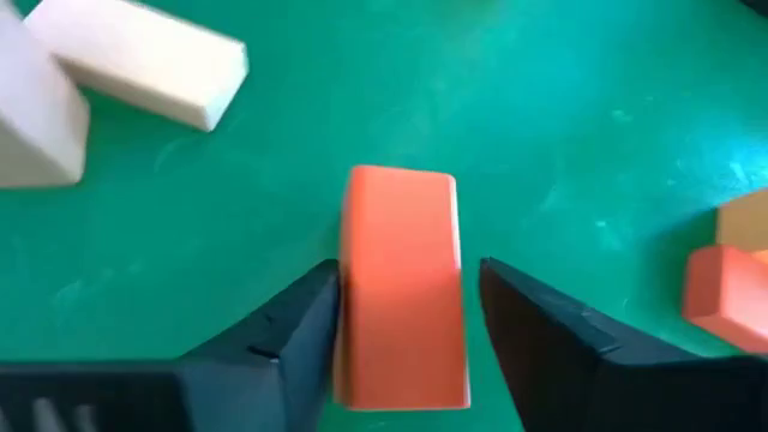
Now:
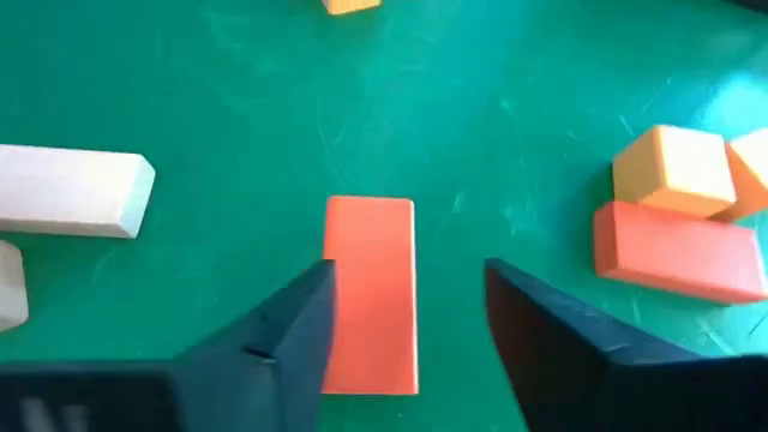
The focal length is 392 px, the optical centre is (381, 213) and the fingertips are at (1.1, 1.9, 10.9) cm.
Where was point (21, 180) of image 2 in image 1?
[104, 33]
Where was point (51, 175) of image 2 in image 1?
[143, 38]
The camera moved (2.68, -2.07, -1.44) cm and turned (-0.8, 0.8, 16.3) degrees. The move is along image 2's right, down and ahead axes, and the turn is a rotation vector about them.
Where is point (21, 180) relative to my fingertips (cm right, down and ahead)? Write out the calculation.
Same point in image 1: (104, 33)
Lens distortion: small
With the camera's turn undone = (104, 33) rotated by (0.8, -0.8, -16.3) degrees = (53, 112)
Disparity in y = 112 - 180 = -68 px
Pixels from centre = 112 - 213 = -101 px
Depth = (focal length × move down - pixels from centre × move ahead) / disparity = (392 × (-2.07) - (-101) × (-1.44)) / (-68) = (-811.44 - 145.44) / (-68) = -956.88 / (-68) = 14.1 cm
Right of the camera ≈ -13.2 cm
Down from the camera ≈ -1.2 cm
From the fingertips = (right, down, depth) - fingertips = (-13.2, -1.2, 14.1) - (1.1, 1.9, 10.9) = (-14.3, -3.1, 3.2) cm
Between the fingers? no
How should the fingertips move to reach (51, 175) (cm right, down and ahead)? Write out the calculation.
Same point in image 1: (143, 38)
Lens distortion: small
With the camera's turn undone = (143, 38) rotated by (0.8, -0.8, -16.3) degrees = (93, 106)
Disparity in y = 106 - 175 = -69 px
Pixels from centre = 106 - 213 = -107 px
Depth = (focal length × move down - pixels from centre × move ahead) / disparity = (392 × (-2.07) - (-107) × (-1.44)) / (-69) = (-811.44 - 154.08) / (-69) = -965.52 / (-69) = 14.0 cm
Right of the camera ≈ -12.0 cm
Down from the camera ≈ -1.4 cm
From the fingertips = (right, down, depth) - fingertips = (-12.0, -1.4, 14.0) - (1.1, 1.9, 10.9) = (-13.1, -3.3, 3.1) cm
Between the fingers? no
